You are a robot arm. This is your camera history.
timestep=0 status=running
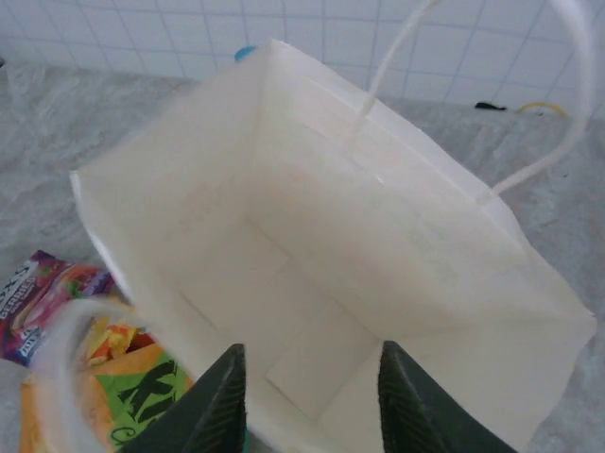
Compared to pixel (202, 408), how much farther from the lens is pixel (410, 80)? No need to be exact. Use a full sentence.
The difference in camera distance, pixel (410, 80) minus pixel (202, 408), is 539 millimeters.
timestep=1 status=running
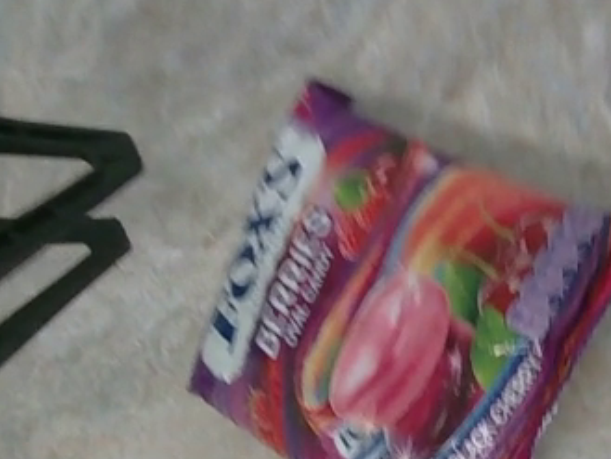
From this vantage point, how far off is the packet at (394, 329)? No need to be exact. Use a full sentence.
The camera's distance to the packet at (394, 329) comes out to 217 millimeters.
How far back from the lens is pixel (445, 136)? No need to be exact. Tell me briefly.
The picture puts pixel (445, 136) at a depth of 262 millimeters.
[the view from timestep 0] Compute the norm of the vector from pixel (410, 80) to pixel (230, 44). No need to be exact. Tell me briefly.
The 3D distance between pixel (410, 80) and pixel (230, 44) comes to 306 millimeters.
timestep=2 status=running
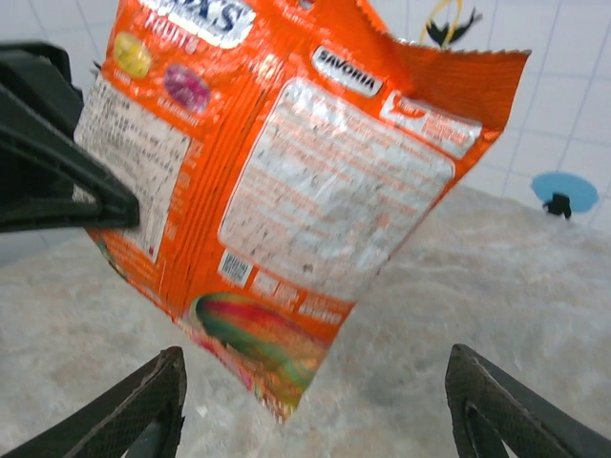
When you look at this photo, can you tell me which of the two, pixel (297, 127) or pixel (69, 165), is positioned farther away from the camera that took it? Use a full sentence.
As for pixel (297, 127) and pixel (69, 165), the farther away is pixel (69, 165).
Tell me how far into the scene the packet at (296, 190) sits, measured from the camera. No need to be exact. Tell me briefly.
The packet at (296, 190) sits 117 millimeters from the camera.
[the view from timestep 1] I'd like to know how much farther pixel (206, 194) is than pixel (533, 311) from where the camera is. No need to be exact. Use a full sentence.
The additional distance from the camera to pixel (206, 194), beyond pixel (533, 311), is 146 millimeters.
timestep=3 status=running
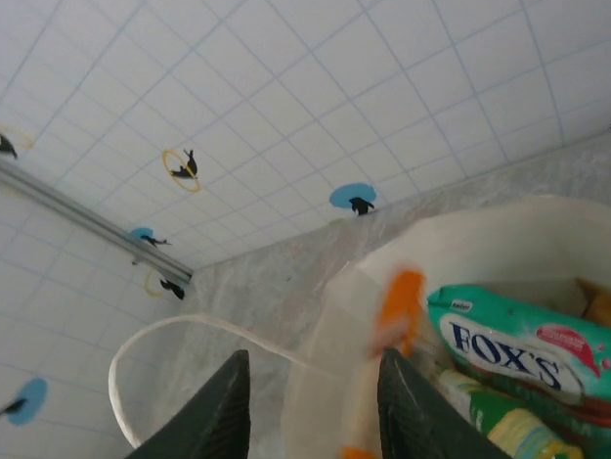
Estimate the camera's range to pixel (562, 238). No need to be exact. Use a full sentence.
From where the picture was taken, pixel (562, 238) is about 201 millimeters away.
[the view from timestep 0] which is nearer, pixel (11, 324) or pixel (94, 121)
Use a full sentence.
Comparing how far pixel (11, 324) and pixel (94, 121) are from the camera, the nearer is pixel (11, 324).
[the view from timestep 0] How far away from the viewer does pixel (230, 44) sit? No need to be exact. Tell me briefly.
The distance between the lens and pixel (230, 44) is 616 millimeters.
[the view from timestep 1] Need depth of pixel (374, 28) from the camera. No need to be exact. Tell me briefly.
The range from the camera to pixel (374, 28) is 292 millimeters.
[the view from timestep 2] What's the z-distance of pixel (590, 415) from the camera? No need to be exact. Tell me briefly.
Pixel (590, 415) has a depth from the camera of 314 millimeters.
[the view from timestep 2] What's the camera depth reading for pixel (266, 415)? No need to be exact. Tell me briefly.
Pixel (266, 415) has a depth from the camera of 338 millimeters.
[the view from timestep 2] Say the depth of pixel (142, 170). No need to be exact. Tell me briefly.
Looking through the camera, pixel (142, 170) is about 133 millimeters away.
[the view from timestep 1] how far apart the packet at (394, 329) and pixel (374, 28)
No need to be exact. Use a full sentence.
The 3D distance between the packet at (394, 329) and pixel (374, 28) comes to 132 millimeters.
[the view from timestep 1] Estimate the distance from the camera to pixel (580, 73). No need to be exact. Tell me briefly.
Pixel (580, 73) lies at roughly 231 millimeters from the camera.
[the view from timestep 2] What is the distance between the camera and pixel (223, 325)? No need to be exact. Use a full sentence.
Relative to the camera, pixel (223, 325) sits at a depth of 151 millimeters.
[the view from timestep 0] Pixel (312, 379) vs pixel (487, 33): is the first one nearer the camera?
Yes.
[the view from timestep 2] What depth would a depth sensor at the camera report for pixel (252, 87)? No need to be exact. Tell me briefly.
From the lens, pixel (252, 87) is about 113 millimeters away.
